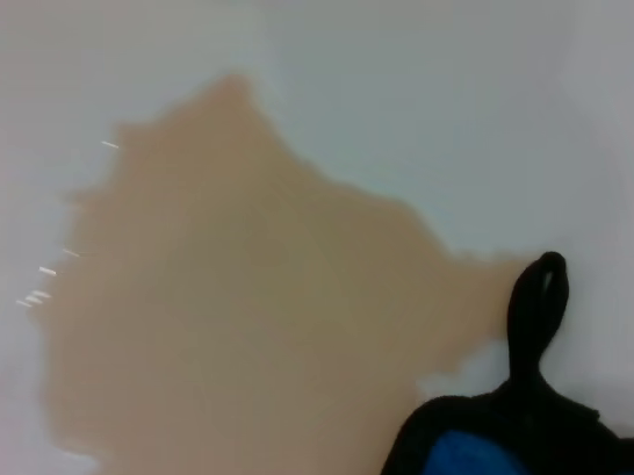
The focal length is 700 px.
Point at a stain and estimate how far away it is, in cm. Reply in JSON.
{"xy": [249, 318], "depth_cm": 19.9}
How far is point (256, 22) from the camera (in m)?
0.225
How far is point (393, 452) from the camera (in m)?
0.185
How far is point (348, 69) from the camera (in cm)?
22.0
